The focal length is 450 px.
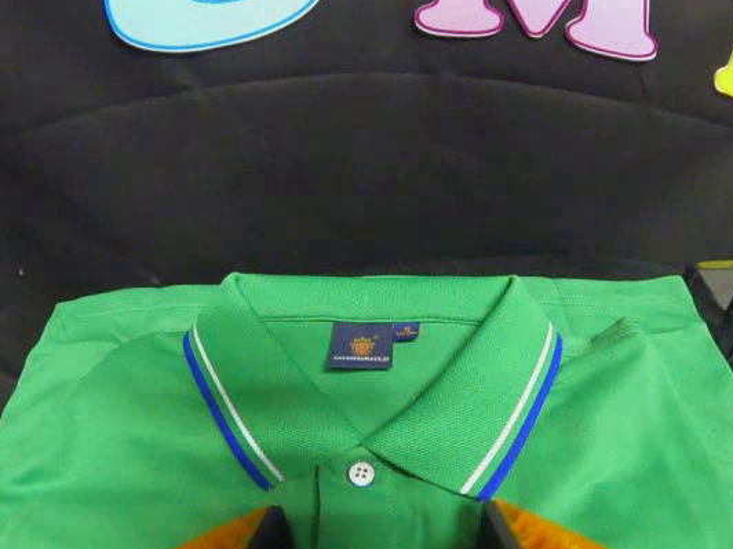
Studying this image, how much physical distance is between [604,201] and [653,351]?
674 millimetres

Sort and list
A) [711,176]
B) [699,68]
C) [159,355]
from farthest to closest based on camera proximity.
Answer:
[711,176], [699,68], [159,355]

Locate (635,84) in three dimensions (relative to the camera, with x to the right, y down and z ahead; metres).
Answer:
(0.419, -0.371, 0.570)

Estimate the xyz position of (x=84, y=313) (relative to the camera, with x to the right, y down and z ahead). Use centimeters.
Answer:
(-16.8, 2.0, 23.2)

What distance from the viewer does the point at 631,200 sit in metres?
0.73

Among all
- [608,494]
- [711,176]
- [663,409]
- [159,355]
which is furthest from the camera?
[711,176]

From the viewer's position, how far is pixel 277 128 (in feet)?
2.07

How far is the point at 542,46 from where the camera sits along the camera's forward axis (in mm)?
544

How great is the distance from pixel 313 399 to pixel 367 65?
1.866 ft

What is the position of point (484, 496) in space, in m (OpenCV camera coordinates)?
(0.039, 0.083, 0.128)

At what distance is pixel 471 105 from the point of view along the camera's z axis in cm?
61.8

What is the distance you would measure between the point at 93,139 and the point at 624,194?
90.7 cm

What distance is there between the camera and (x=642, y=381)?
6.11 inches

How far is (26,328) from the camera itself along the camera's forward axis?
863 mm

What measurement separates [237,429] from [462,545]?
0.09m

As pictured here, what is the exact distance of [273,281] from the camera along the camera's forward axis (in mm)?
215

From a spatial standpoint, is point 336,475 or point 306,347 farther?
point 306,347

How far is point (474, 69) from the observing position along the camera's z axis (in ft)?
1.89

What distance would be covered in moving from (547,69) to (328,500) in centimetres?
68.4

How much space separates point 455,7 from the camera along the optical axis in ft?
1.67

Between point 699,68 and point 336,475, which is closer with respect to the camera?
point 336,475

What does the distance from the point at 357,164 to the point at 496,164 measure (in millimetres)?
220

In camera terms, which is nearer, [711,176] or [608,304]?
[608,304]
